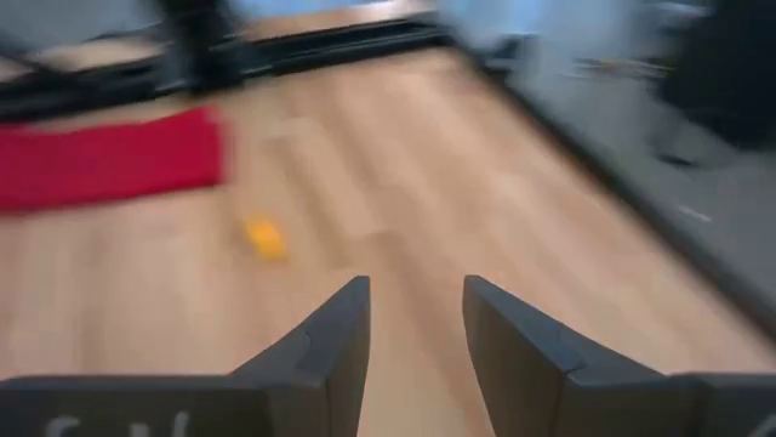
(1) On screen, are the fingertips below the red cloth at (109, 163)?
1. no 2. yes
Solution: 2
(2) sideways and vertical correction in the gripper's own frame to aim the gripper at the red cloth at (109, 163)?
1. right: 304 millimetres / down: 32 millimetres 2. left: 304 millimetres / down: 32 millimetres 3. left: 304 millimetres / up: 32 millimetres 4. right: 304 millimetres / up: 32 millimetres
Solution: 2
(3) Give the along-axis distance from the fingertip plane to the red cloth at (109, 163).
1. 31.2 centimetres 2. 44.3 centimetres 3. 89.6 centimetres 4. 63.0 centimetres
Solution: 1
